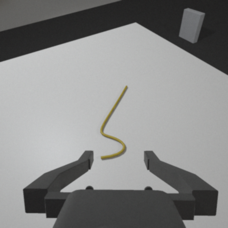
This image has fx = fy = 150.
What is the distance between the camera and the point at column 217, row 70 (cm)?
Approx. 46.7 centimeters.
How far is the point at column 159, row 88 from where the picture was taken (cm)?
Approx. 44.1 centimeters.
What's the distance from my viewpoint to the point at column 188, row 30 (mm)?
Approx. 2249 millimeters.
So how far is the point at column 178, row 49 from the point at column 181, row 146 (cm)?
Approx. 40.8 centimeters.
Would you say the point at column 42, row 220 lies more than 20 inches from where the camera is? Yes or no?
No.
